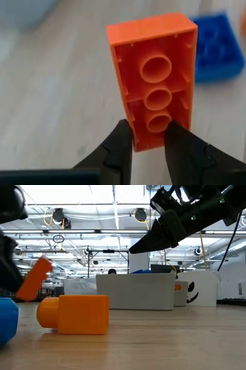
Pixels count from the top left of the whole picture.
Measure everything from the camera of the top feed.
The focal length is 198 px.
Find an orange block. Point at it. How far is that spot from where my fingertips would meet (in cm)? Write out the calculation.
Where the fingertips would meet: pixel (145, 127), depth ≈ 11.0 cm
Orange block: pixel (152, 77), depth ≈ 8.2 cm
Forward = object depth - fingertip depth = 8.2 - 11.0 = -2.8 cm
Right of the fingertips ≈ 0.1 cm
Down from the fingertips ≈ -2.5 cm
Distance = √(forward² + right² + down²) = √((-2.8)² + 0.1² + (-2.5)²) = 3.8 cm
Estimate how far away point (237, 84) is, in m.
0.15
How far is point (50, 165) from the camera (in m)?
0.16
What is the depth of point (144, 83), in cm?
8.7
